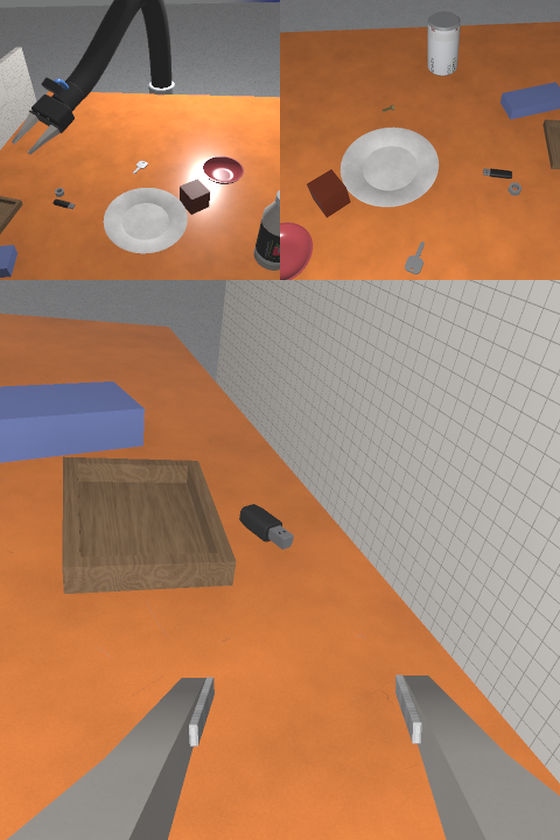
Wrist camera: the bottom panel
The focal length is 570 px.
> Report the depth value at the surface at [248, 824]. Answer in millimetres.
184
> How far away does the block at [32, 423] sit from the point where this was shot, in millimetres?
341
> Depth reading at the tray at [140, 525], in millimetres?
308
> Looking at this photo, would you say the surface at [268, 395] is nearer to the camera than the surface at [526, 740]?
nope
> Less than 100 millimeters between the lens and the plug at [265, 526]?
nope
> Estimate the distance that separates the plug at [265, 526] and the block at [32, 423]. Answer in millimetres.
152
